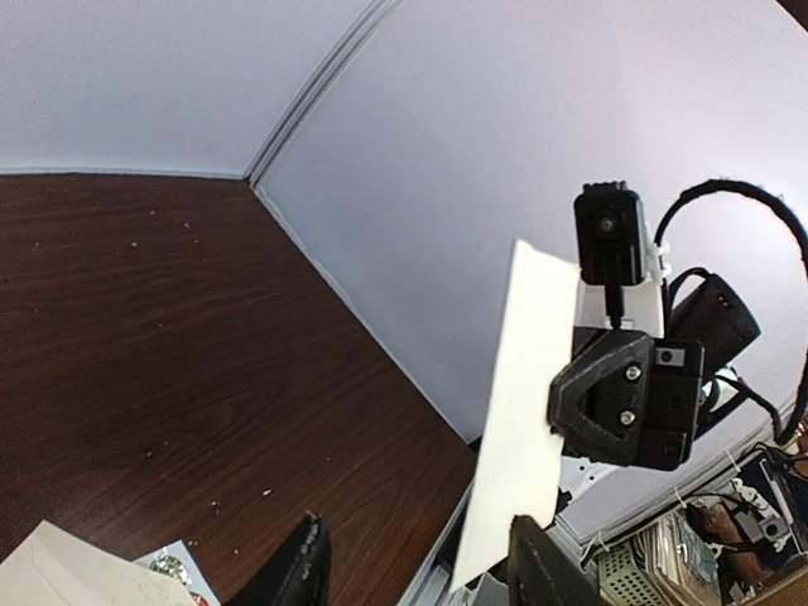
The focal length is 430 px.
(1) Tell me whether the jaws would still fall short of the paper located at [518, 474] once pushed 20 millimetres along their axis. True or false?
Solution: true
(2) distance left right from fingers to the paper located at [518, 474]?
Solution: Approximately 0.032 metres right.
